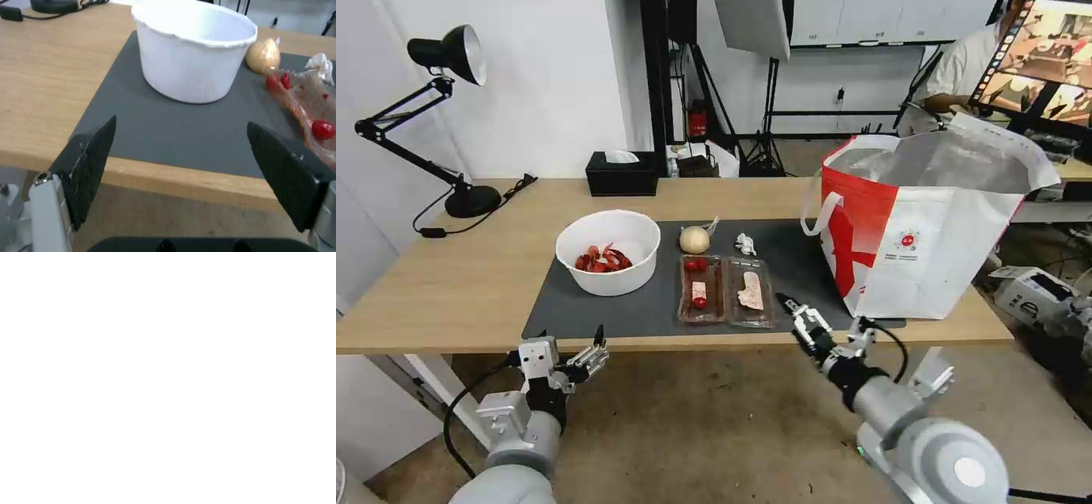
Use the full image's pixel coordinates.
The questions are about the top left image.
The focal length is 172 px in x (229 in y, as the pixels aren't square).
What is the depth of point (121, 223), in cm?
90.5
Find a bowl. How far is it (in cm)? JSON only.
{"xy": [196, 59], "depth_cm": 25.2}
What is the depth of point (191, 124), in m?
0.270
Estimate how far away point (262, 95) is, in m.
0.346
